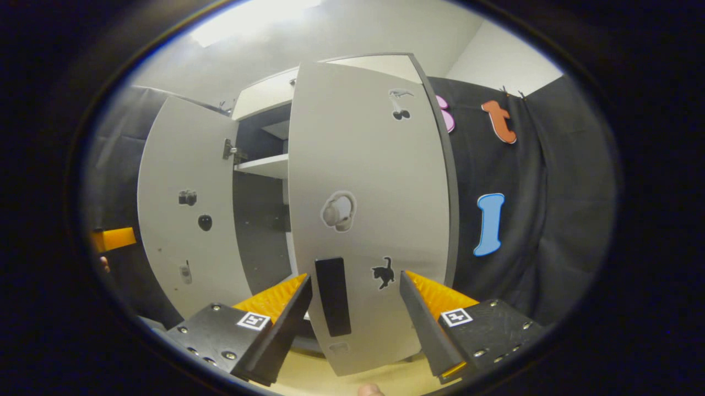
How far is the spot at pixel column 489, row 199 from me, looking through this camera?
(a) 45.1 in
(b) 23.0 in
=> b
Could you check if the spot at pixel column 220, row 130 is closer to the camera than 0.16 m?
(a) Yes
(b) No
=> b
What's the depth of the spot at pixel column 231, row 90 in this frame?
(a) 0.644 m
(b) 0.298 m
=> a
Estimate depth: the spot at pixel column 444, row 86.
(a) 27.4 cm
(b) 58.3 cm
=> b
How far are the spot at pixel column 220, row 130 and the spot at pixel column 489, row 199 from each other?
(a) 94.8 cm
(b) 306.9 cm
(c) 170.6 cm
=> a
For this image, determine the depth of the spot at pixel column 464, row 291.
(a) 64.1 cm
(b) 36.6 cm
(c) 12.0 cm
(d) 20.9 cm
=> a
